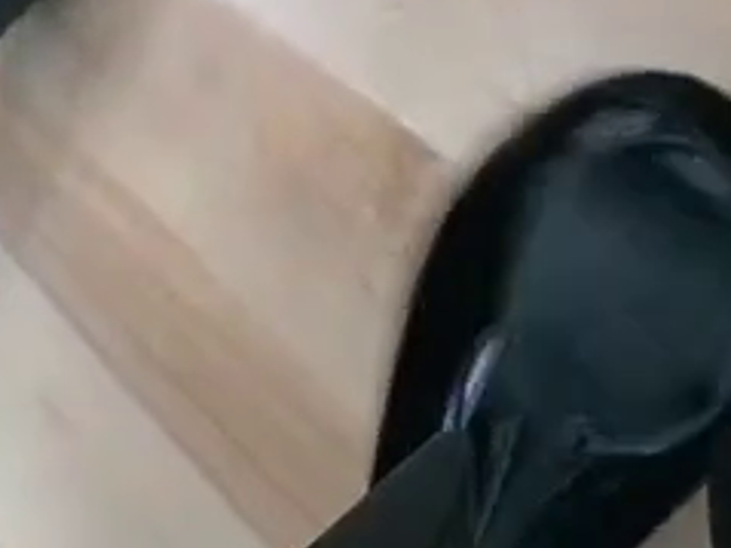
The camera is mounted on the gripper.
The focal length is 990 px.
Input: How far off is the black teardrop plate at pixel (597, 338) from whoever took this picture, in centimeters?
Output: 11.8
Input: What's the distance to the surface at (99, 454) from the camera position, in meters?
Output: 0.209
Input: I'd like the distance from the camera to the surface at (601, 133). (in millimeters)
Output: 121
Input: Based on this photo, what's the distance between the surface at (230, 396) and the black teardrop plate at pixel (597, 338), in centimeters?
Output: 8.2
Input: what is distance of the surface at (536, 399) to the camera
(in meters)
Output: 0.123
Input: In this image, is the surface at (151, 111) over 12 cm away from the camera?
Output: Yes.
